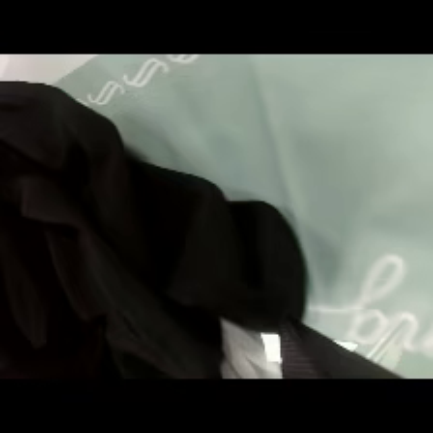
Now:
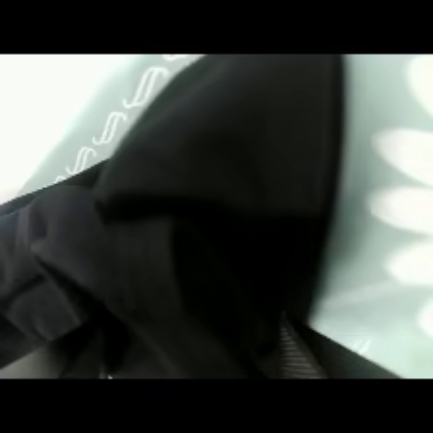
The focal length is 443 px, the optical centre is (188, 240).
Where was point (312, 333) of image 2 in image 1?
on the gripper
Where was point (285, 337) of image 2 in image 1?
on the gripper
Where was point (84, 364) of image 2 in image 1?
on the gripper
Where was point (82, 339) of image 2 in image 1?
on the gripper
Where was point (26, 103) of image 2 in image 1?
out of view
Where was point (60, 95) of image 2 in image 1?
out of view
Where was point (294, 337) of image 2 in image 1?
on the gripper
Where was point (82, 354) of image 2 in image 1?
on the gripper
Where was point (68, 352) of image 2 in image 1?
on the gripper
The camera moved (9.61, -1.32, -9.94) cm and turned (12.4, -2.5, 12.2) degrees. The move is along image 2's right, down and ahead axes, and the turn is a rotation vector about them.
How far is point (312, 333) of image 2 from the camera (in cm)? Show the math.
Match in image 1: it moves with the camera, so can't triangulate
Estimated depth ≈ 16.9 cm
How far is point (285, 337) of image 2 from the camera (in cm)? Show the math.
Match in image 1: it moves with the camera, so can't triangulate
Estimated depth ≈ 18.2 cm
